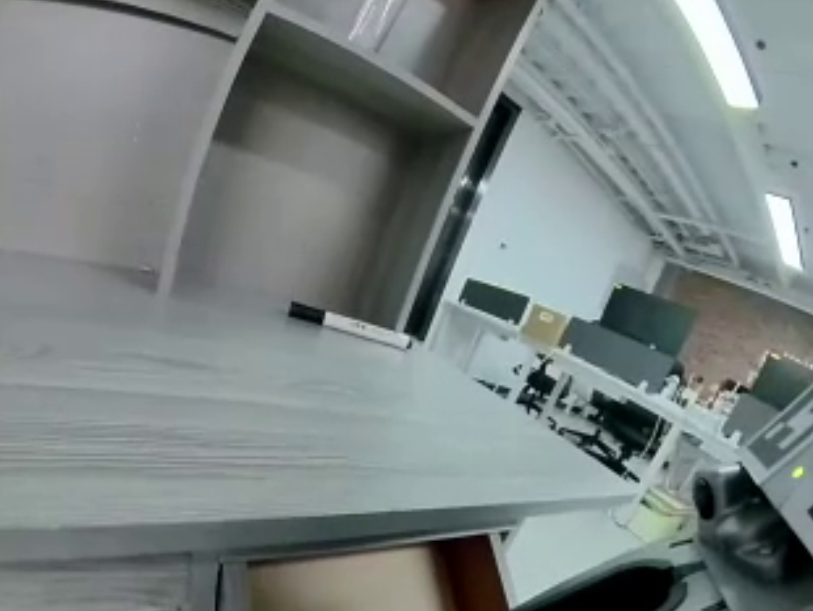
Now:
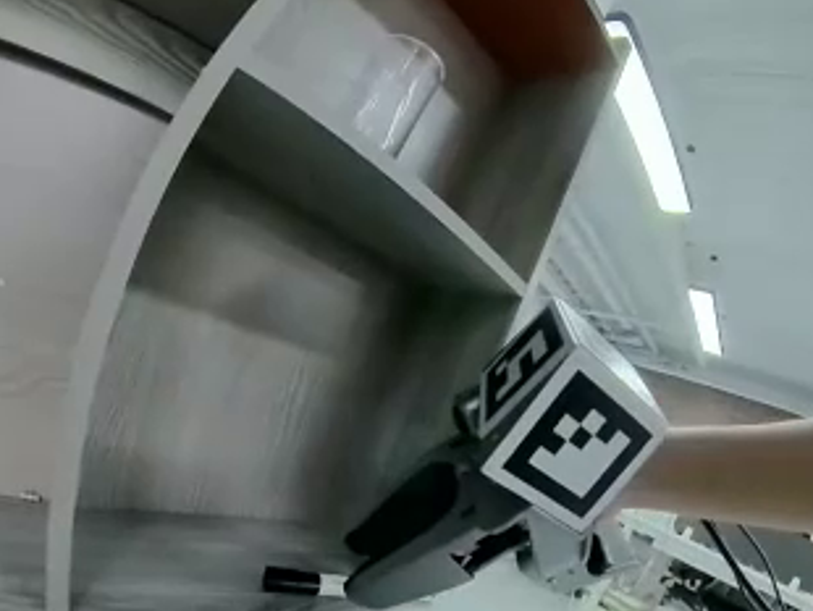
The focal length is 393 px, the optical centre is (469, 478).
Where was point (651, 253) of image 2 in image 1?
[729, 154]
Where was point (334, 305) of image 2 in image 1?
[350, 149]
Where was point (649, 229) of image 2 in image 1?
[725, 128]
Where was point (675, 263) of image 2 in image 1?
[752, 166]
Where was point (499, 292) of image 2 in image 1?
[461, 128]
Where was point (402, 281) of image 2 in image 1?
[400, 133]
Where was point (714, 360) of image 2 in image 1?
[797, 277]
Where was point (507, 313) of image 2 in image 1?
[465, 142]
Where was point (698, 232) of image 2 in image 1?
[778, 134]
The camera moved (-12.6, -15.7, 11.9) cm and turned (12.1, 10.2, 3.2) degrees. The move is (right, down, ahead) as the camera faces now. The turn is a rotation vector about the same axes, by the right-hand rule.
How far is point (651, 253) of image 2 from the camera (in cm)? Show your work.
Same point in image 1: (729, 154)
Lens distortion: too large to triangulate
Depth ≈ 292.5 cm
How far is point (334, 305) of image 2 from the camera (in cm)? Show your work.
Same point in image 1: (350, 149)
Lens distortion: too large to triangulate
Depth ≈ 31.7 cm
